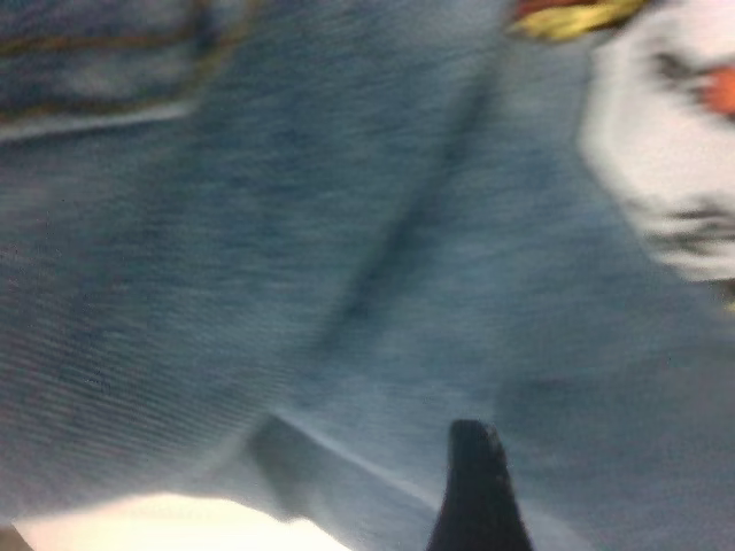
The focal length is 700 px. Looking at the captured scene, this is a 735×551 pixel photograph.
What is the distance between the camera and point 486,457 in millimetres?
109

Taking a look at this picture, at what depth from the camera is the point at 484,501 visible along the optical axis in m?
0.096

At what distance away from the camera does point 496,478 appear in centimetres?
10.3
